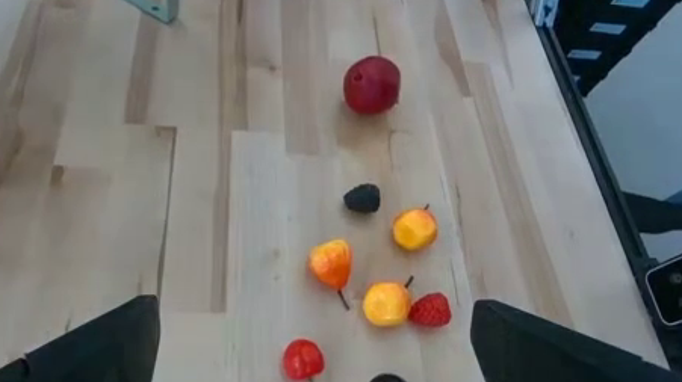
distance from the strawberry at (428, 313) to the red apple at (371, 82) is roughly 18.7cm
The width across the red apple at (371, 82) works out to 4.5cm.
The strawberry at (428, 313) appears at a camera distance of 32.5cm.
